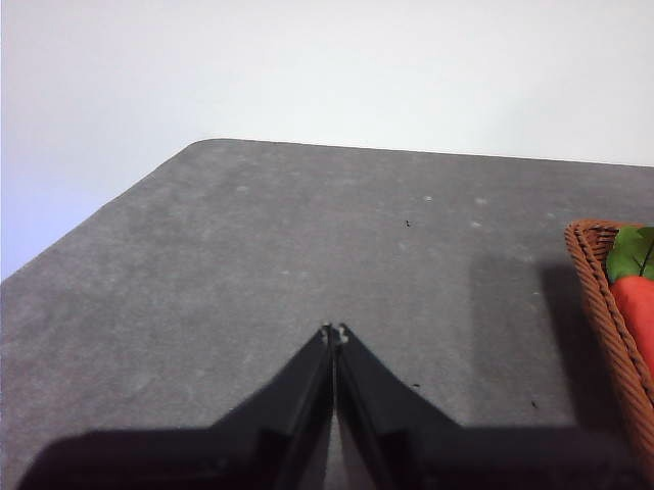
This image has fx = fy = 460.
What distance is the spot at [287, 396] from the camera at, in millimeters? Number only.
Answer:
89
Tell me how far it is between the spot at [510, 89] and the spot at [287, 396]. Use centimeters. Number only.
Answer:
69.6
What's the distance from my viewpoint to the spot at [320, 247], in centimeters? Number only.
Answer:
45.4
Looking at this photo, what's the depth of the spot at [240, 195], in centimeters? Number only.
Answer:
56.2
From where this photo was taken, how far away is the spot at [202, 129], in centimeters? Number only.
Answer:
75.6
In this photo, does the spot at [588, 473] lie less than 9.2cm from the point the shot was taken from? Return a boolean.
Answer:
true
